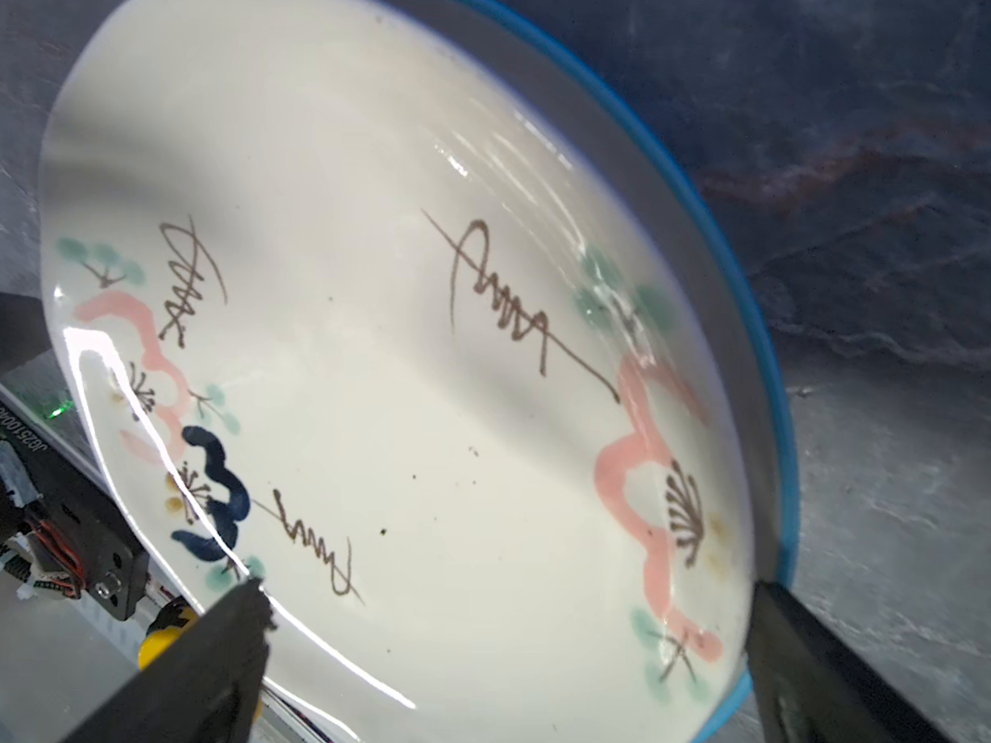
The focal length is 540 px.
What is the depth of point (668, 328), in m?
0.08
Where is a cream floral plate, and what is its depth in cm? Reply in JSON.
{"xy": [392, 361], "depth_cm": 12.9}
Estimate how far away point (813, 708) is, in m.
0.08
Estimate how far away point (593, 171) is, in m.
0.08
